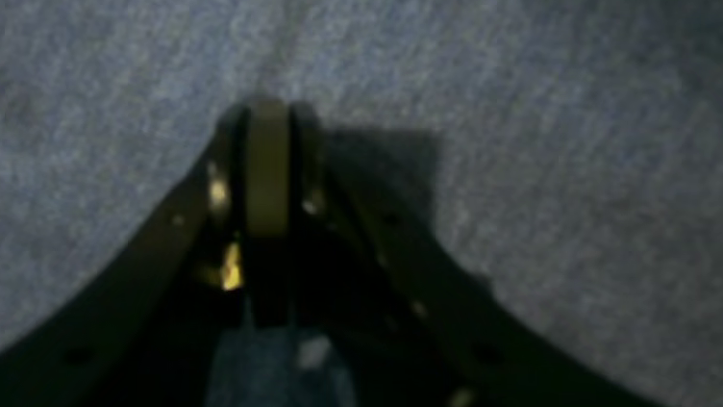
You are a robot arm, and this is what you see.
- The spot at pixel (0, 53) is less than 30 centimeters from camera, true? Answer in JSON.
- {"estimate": true}
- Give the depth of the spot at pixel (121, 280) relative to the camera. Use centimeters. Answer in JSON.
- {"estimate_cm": 6.7}
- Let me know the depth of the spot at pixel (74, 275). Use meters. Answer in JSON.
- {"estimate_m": 0.130}
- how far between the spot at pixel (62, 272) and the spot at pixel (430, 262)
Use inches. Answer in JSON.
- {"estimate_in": 4.0}
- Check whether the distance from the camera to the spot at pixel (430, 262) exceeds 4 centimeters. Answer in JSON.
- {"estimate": true}
